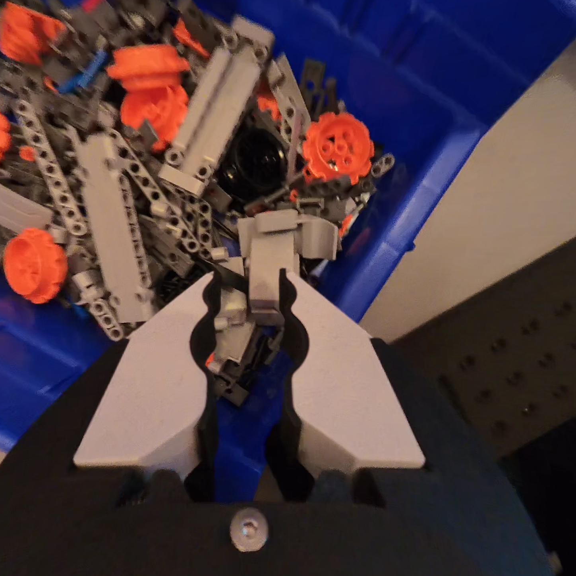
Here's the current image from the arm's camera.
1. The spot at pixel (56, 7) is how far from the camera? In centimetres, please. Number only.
16.9
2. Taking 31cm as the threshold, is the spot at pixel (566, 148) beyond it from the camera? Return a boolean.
false
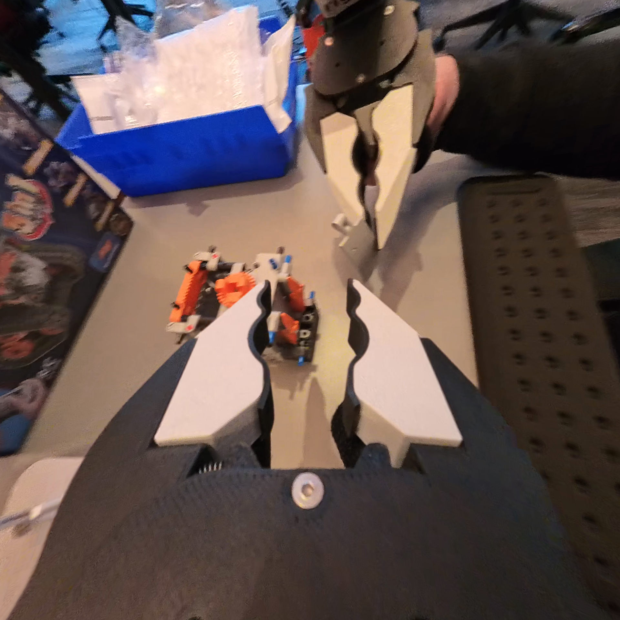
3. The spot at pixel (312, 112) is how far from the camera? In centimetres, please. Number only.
19.5
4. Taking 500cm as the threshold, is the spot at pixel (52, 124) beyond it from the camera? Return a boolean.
false
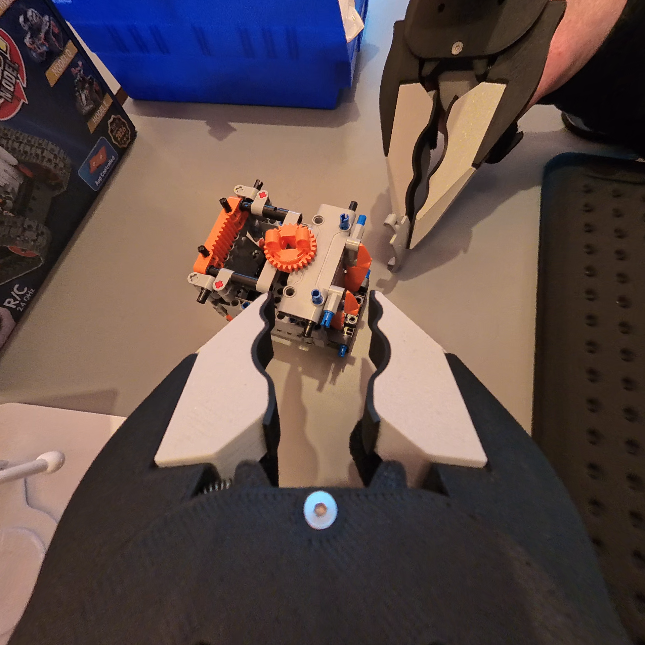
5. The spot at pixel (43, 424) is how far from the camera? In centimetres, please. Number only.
22.6
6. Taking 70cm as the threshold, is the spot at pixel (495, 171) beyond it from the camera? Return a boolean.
false
